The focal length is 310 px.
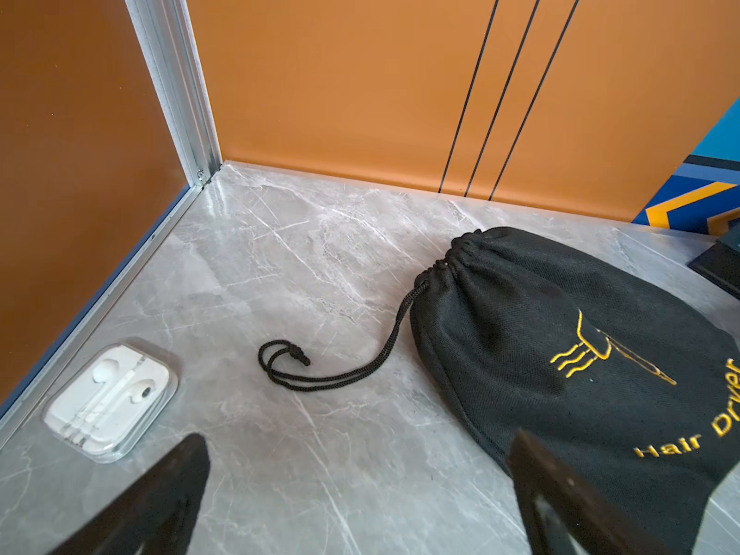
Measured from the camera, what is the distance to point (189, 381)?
0.226 m

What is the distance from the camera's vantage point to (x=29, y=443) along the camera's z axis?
0.622ft

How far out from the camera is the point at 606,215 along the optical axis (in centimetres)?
45.5

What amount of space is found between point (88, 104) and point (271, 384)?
283 mm

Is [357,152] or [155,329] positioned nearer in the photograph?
[155,329]

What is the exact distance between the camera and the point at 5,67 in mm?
202

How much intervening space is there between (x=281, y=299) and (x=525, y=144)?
347 mm

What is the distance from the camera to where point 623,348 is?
201mm

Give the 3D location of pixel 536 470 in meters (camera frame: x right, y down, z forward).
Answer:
(0.047, 0.051, 0.090)

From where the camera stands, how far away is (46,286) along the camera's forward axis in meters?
0.244

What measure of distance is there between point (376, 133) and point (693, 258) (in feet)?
1.349

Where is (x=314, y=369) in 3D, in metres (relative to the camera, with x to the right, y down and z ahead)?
(-0.044, 0.067, 0.242)

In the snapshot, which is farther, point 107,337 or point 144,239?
point 144,239

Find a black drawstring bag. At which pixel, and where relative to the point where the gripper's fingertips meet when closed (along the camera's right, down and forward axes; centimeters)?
[574,360], offset (11.8, -0.5, 8.4)

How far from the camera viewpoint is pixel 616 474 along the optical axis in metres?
0.200

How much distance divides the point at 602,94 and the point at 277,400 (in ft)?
1.449

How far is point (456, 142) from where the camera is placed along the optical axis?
401mm

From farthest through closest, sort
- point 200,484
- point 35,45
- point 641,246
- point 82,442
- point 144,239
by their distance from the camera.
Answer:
point 641,246 → point 144,239 → point 35,45 → point 82,442 → point 200,484
